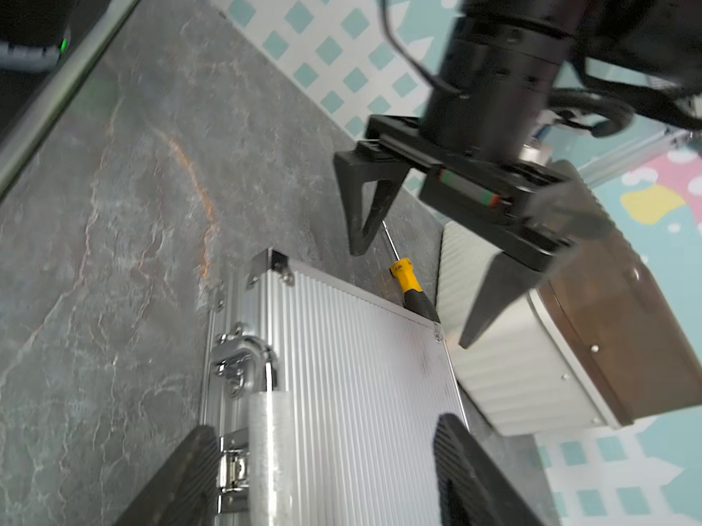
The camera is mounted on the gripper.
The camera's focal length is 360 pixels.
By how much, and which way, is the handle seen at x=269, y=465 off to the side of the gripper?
Left by 2 cm.
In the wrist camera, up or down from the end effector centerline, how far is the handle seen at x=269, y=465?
Down by 5 cm.
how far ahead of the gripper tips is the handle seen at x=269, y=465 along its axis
3 cm.
